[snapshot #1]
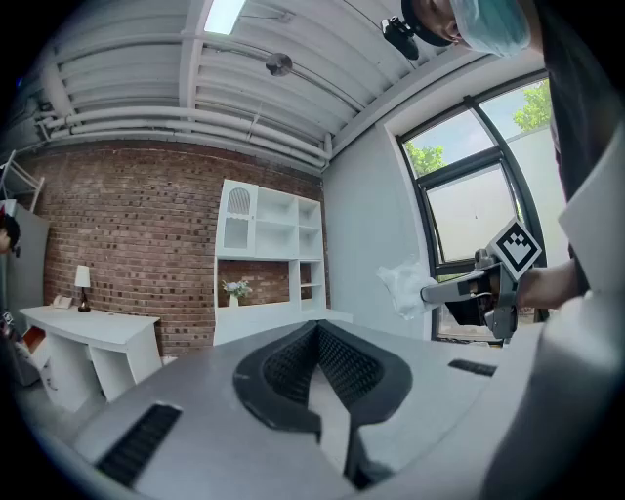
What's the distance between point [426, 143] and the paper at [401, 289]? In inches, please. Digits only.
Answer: 73.7
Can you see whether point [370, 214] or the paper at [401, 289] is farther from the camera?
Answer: point [370, 214]
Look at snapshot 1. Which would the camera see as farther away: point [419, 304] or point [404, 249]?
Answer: point [404, 249]
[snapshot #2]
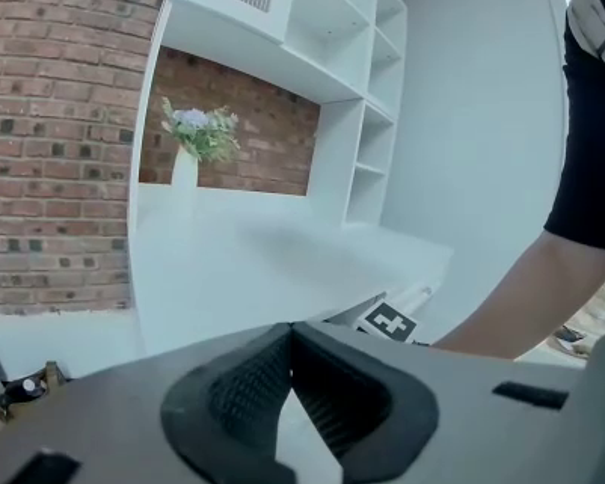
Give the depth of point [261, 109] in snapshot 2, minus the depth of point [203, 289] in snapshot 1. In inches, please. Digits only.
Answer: -12.8
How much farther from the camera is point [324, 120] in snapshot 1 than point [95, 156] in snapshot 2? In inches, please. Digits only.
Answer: 41.3
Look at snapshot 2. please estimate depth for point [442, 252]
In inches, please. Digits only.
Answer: 31.5
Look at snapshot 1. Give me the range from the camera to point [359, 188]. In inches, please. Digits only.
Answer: 62.7
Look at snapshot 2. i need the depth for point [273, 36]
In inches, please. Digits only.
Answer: 17.1
